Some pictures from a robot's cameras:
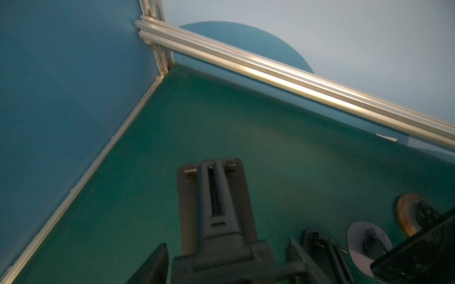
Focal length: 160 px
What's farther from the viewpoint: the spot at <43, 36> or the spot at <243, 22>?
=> the spot at <243, 22>
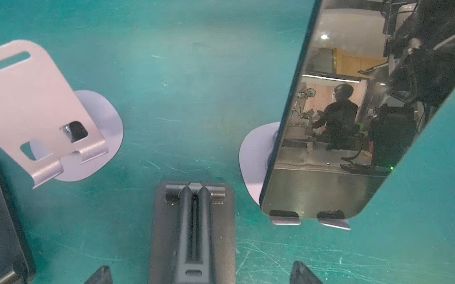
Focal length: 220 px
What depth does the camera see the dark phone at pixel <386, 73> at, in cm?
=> ~10.6 cm
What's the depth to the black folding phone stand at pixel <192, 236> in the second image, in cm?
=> ~16.2 cm
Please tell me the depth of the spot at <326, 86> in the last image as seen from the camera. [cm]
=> ~11.0 cm
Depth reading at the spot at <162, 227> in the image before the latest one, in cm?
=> ~25.9 cm
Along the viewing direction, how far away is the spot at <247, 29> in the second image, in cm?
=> ~27.3 cm
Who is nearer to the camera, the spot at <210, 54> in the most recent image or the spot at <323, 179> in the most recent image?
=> the spot at <323, 179> in the most recent image
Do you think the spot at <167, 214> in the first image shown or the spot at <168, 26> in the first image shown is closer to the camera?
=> the spot at <167, 214> in the first image shown
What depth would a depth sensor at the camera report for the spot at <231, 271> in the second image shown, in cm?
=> ~18.3 cm
